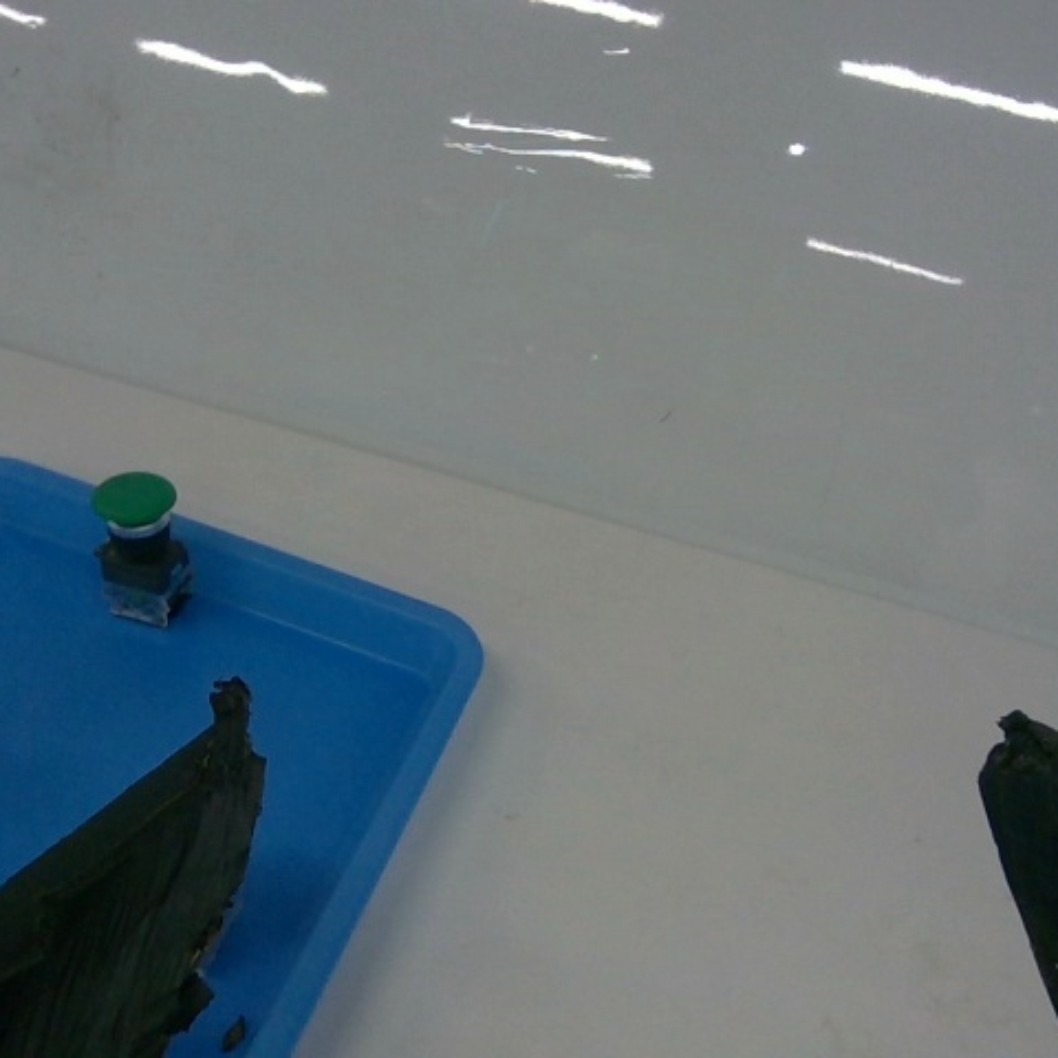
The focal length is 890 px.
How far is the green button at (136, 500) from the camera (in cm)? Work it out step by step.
Physical size ≈ 3.6 cm
Edges: (93, 500), (175, 500)
Apparent size = 175 − 93 = 82 px
Depth = focal length × physical size ÷ apparent size = 890 × 3.6 ÷ 82 = 39.1 cm
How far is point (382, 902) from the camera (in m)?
0.367
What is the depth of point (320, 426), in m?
0.637
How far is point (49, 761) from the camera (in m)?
0.389
